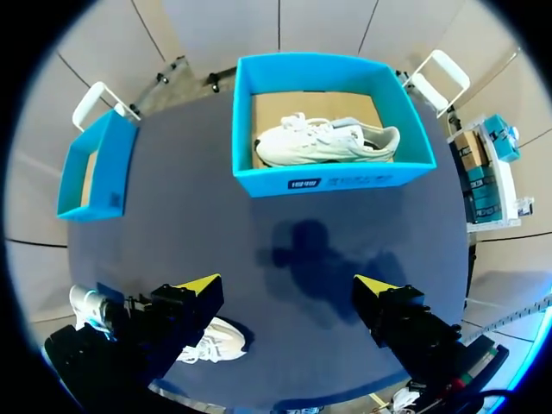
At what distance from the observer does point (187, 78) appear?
135.5 cm

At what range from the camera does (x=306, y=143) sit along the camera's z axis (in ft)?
1.011

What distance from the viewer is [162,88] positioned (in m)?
1.347

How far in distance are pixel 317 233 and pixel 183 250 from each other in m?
0.308

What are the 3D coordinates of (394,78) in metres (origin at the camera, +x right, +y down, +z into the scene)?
(0.260, -0.326, 0.296)

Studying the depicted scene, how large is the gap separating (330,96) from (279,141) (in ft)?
0.836

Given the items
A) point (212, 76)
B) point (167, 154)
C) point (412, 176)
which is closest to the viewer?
point (412, 176)

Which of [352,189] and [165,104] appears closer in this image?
[352,189]

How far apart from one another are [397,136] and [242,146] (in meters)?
0.287

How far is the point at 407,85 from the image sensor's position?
1377mm

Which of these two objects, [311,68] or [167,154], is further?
[167,154]

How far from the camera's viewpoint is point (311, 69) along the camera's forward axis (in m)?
0.340

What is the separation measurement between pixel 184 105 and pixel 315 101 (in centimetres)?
39.4

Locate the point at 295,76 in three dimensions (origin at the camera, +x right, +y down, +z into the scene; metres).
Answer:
(0.018, -0.341, 0.362)

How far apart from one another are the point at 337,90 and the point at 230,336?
661mm

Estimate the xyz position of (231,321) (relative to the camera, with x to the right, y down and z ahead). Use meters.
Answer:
(-0.128, 0.247, 0.344)

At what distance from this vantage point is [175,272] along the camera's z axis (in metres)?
0.355

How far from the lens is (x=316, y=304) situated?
354mm

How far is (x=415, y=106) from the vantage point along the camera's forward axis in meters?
0.446

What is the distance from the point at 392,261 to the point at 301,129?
0.355 metres

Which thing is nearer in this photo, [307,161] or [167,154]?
[307,161]

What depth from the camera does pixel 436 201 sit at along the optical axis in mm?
396

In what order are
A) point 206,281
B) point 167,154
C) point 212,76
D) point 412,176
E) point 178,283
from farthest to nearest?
point 212,76 → point 167,154 → point 178,283 → point 412,176 → point 206,281
